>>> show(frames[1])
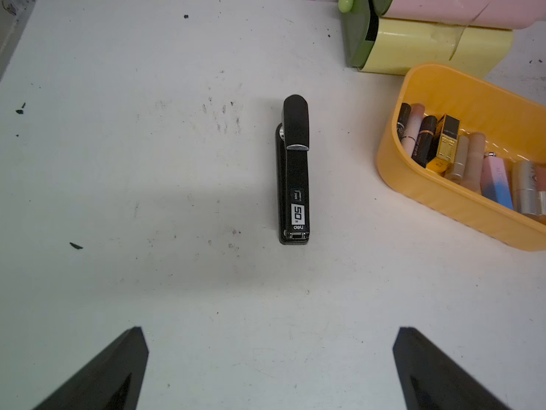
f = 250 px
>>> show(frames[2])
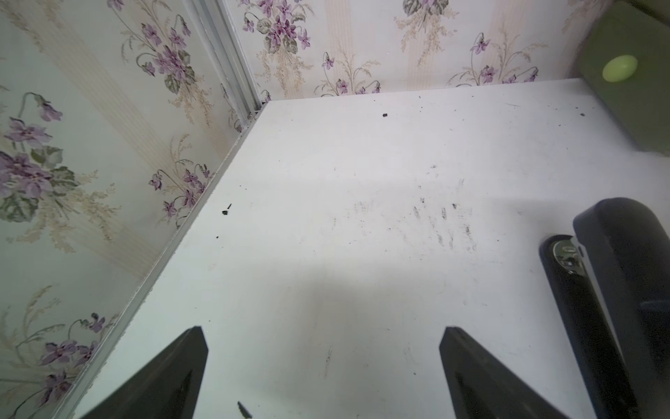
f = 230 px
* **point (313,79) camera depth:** 0.41m
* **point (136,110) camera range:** 0.28m
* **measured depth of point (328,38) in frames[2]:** 0.37m
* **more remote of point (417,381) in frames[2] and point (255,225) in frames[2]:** point (255,225) in frames[2]
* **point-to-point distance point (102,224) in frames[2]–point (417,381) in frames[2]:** 0.33m
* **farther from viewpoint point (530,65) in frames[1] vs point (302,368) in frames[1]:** point (530,65) in frames[1]
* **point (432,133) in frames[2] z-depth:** 0.30m
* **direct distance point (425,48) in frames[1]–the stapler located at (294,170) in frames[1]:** 0.24m
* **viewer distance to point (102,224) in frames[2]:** 0.25m
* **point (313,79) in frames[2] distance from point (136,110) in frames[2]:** 0.26m
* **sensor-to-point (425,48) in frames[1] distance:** 0.31m
